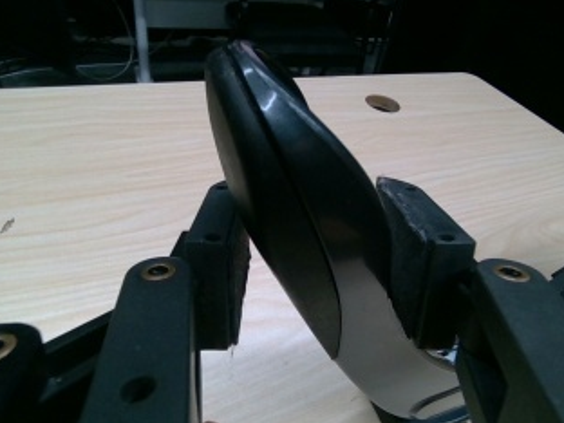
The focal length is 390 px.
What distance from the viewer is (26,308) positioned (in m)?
0.249

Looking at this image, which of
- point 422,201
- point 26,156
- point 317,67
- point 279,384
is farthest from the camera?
point 317,67

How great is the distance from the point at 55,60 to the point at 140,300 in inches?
65.49

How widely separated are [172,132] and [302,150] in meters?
0.368

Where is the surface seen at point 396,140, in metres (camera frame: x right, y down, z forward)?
(0.141, -0.088, 0.479)

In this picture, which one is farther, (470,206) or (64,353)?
(470,206)

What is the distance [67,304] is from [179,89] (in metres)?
0.305

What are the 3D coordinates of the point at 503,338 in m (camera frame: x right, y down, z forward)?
(0.034, 0.020, 0.060)

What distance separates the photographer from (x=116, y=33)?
1768 millimetres

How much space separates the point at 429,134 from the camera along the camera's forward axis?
1.651ft

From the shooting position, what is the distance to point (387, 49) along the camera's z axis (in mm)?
1458

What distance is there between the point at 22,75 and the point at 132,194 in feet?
5.294

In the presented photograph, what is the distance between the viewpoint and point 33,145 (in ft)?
1.182

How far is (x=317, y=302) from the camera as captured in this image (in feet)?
0.294

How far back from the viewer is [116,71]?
5.596 ft

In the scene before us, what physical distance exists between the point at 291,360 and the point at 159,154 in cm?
23.4

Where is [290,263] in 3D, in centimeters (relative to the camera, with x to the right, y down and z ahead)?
(0.2, 1.1, 8.3)

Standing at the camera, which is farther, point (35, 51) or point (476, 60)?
point (35, 51)

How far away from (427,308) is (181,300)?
0.166 ft

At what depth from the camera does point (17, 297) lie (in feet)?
0.831

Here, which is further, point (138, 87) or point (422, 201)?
point (138, 87)

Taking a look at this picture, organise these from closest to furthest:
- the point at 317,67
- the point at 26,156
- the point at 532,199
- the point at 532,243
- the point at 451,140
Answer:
1. the point at 26,156
2. the point at 532,243
3. the point at 532,199
4. the point at 451,140
5. the point at 317,67

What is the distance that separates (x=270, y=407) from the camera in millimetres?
231
